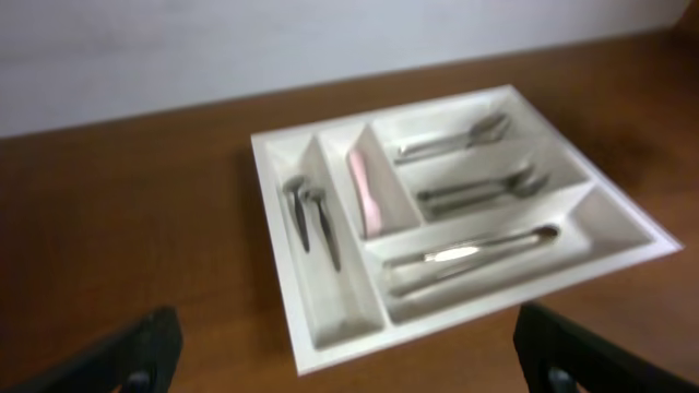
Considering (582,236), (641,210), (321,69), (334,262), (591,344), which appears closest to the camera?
(591,344)

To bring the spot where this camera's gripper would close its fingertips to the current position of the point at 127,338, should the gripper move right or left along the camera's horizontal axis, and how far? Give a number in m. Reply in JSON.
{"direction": "left", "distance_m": 0.046}

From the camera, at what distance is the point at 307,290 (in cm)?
41.2

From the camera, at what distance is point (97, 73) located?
55.1cm

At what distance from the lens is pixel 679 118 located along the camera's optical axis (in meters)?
0.622

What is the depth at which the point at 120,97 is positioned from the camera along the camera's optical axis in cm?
58.9

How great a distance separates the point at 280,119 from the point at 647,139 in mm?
619

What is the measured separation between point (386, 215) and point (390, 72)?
0.356m

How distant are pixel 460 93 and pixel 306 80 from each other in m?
0.291

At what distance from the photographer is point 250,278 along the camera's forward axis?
0.422m

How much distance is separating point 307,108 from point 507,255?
0.405 metres

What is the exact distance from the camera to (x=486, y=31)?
0.707m

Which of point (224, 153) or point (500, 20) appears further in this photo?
point (500, 20)

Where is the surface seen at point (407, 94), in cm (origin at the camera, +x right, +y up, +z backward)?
(10.7, 19.2, -66.0)

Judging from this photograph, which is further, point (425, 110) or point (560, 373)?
point (425, 110)

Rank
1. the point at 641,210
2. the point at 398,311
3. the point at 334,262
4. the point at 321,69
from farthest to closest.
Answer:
the point at 321,69, the point at 641,210, the point at 334,262, the point at 398,311

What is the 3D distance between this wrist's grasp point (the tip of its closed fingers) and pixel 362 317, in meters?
0.309

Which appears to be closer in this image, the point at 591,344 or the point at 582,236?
the point at 591,344

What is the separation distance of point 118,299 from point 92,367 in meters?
0.413

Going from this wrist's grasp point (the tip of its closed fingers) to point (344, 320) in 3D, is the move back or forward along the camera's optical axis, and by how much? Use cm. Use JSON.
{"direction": "forward", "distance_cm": 29.5}

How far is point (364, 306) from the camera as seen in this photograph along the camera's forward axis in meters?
0.388

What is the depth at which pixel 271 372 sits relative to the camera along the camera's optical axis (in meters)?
0.356

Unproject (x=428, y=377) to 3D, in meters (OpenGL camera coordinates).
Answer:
(0.079, -0.181, -0.355)

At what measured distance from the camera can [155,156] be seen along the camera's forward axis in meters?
0.551

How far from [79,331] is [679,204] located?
78.3 centimetres

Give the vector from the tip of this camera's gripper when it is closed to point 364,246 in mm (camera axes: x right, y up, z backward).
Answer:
(16, -21, -302)

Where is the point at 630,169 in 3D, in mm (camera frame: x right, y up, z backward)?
(433, 43, -542)
